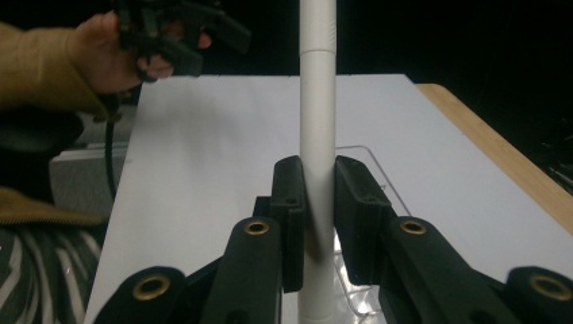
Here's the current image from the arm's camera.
nearer to lens (pixel column 196, row 130 / pixel column 199, row 58): pixel column 199, row 58
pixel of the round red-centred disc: not visible
pixel column 69, row 191 / the white pen at column 318, row 110 distance (cm): 127.3
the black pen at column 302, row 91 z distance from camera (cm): no black pen in this image
